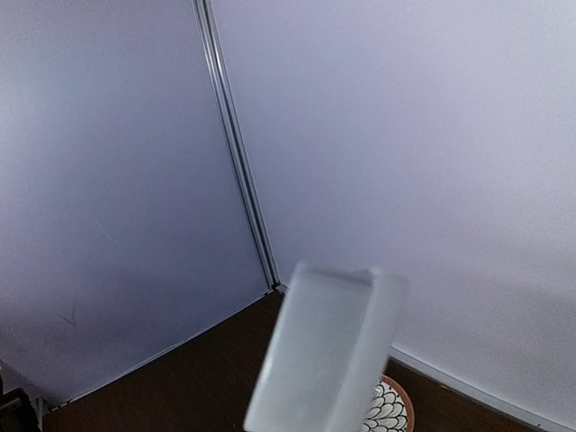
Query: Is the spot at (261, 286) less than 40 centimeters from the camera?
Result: No.
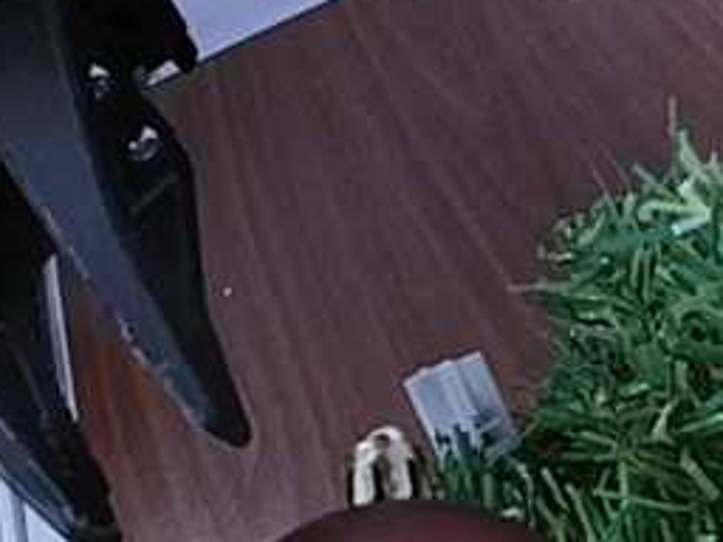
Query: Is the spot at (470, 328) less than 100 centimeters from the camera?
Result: Yes.
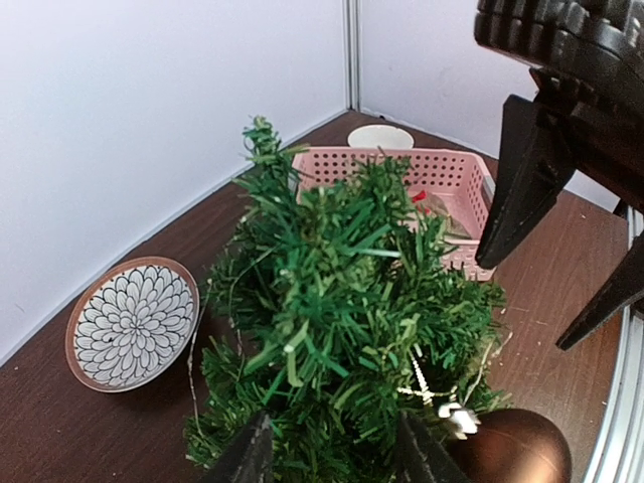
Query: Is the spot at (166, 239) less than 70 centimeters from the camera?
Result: Yes.
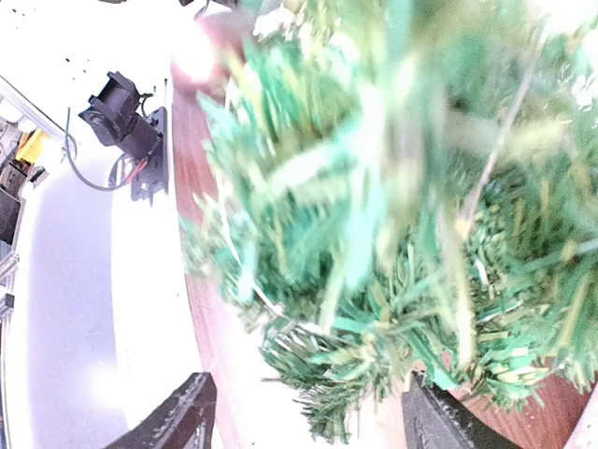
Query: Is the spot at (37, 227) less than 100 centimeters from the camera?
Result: Yes.
